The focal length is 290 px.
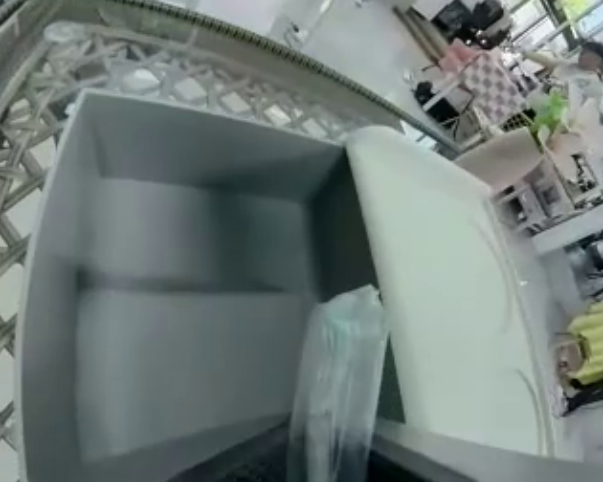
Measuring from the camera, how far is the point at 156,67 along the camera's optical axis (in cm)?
21.5

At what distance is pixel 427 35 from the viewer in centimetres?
431.6

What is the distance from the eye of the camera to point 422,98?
2.50 metres

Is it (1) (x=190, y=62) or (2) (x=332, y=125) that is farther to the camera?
(2) (x=332, y=125)

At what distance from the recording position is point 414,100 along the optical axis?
98.77 inches

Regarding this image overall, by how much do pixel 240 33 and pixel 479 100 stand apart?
2.66 metres

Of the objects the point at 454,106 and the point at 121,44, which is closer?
the point at 121,44

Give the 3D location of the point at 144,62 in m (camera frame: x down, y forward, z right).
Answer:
(-0.152, 0.210, -0.131)

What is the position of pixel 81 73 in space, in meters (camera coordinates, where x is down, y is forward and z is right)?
(-0.130, 0.177, -0.165)

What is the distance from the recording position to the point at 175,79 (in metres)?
0.22

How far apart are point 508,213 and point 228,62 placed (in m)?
3.33

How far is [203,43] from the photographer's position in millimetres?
247

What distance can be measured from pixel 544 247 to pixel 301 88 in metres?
3.72

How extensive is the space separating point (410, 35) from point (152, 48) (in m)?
5.38

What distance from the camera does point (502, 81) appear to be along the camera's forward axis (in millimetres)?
1977

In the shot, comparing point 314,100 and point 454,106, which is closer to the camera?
point 314,100

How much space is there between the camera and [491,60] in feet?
6.36

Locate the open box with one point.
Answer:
(186, 201)
